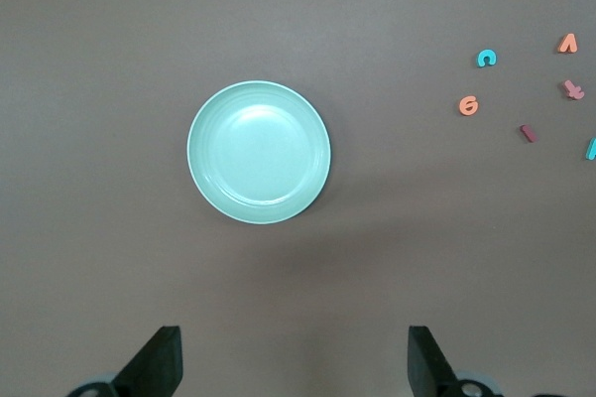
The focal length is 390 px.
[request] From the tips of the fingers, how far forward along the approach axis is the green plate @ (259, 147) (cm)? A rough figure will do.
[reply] 39 centimetres along the approach axis.
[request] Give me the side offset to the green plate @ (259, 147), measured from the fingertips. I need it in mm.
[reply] About 77 millimetres left.
